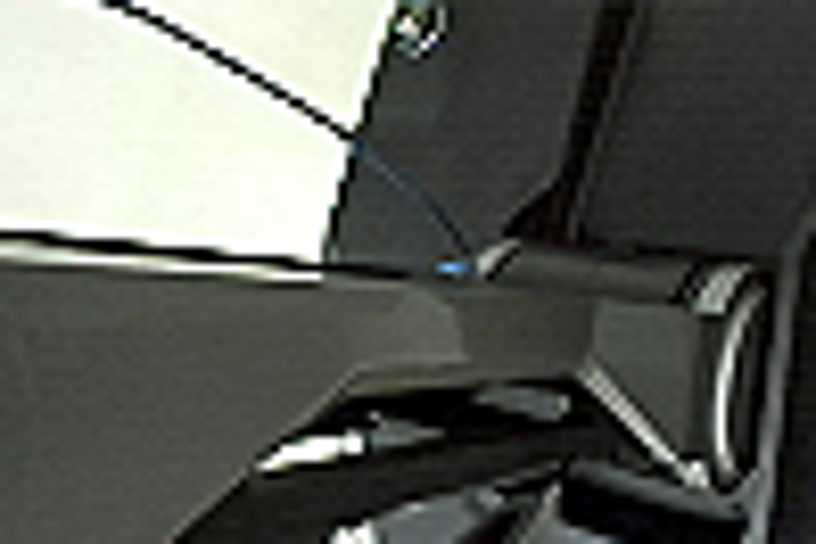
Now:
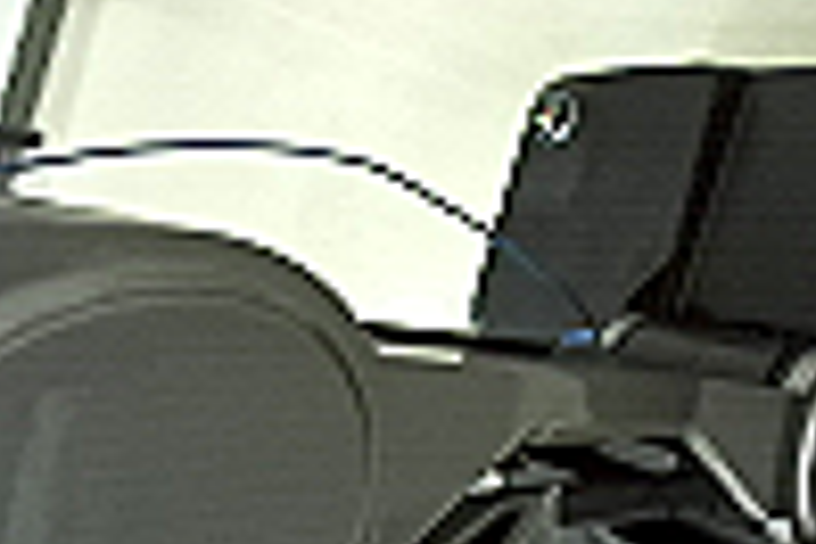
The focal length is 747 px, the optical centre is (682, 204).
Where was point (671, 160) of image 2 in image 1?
[556, 66]
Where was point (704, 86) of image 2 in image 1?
out of view
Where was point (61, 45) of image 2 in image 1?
out of view
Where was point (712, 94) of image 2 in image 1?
out of view
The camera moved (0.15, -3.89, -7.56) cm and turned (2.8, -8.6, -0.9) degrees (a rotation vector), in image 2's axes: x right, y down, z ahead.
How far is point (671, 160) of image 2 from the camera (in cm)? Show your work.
Match in image 1: (556, 66)
Lens distortion: small
With the camera's turn undone = (556, 66) rotated by (-2.8, 8.6, 0.9) degrees = (672, 104)
Parallax in y = 104 − 160 = -56 px
Pixels from centre = 104 − 204 = -100 px
Depth = (focal length × move down − pixels from centre × move ahead) / parallax = (747 × (-3.89) − (-100) × (-7.56)) / (-56) = (-2905.83 − 756) / (-56) = -3661.83 / (-56) = 65.4 cm
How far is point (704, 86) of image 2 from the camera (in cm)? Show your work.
Match in image 1: out of view, so can't triangulate
Depth by eye ≈ 66.5 cm
